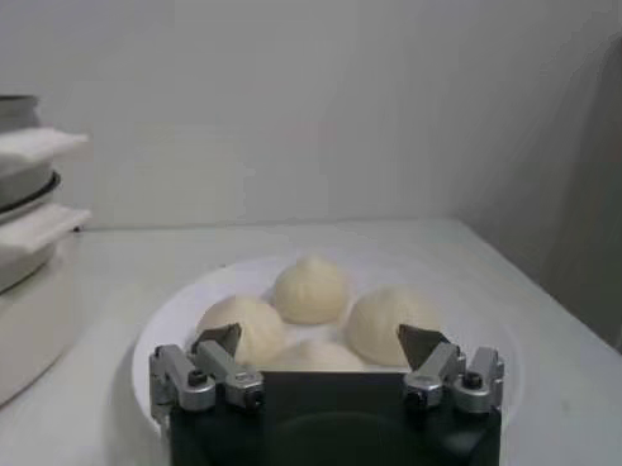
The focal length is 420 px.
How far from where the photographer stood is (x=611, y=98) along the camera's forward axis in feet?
2.158

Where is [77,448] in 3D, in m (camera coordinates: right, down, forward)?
(-0.173, 0.160, 0.300)

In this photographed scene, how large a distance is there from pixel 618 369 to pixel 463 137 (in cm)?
39.0

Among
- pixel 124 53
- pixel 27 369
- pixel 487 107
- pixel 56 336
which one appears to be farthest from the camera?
pixel 487 107

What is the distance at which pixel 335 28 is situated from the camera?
0.578 m

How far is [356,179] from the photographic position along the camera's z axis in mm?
666

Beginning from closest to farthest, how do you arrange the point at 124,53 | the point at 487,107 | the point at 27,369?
1. the point at 27,369
2. the point at 124,53
3. the point at 487,107

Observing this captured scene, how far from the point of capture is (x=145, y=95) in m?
0.587

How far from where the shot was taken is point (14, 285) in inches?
12.26

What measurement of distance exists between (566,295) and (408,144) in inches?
17.48

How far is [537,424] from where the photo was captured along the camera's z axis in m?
0.325

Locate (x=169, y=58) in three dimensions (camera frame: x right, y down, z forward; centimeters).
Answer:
(-19.8, -24.2, 57.1)

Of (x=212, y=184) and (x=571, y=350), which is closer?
(x=571, y=350)

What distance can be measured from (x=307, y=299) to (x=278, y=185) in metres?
0.288

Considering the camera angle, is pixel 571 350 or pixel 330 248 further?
pixel 330 248

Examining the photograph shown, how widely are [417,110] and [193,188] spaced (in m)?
0.365

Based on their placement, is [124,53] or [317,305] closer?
[317,305]

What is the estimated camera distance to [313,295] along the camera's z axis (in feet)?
1.344

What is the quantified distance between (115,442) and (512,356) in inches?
12.83

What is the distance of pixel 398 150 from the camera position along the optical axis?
2.148ft

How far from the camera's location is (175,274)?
0.555 m

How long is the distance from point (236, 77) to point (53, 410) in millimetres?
460

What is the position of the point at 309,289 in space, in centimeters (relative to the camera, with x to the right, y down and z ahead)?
(-0.2, 5.6, 41.1)
